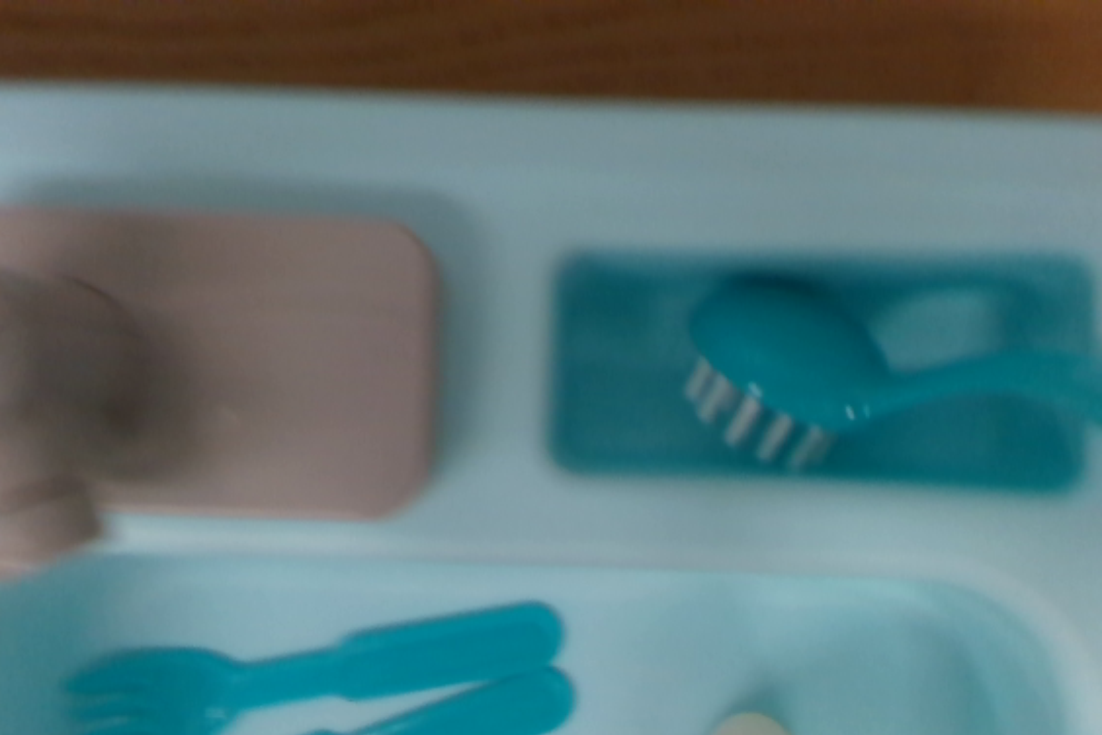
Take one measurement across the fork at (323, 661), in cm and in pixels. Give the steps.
Actual span: about 10.7 cm
Edges: (74, 721), (550, 608)
Apparent span = sqrt((550 - 74)^2 + (721 - 608)^2) = 489 px
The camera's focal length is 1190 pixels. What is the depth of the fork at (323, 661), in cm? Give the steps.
Depth = focal length * actual span / apparent span = 1190 * 10.7 / 489 = 26.0 cm
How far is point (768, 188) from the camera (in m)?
0.200
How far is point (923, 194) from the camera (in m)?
0.200
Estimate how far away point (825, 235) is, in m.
0.203
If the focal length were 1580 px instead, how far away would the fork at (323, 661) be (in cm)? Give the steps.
Depth = focal length * actual span / apparent span = 1580 * 10.7 / 489 = 34.6 cm
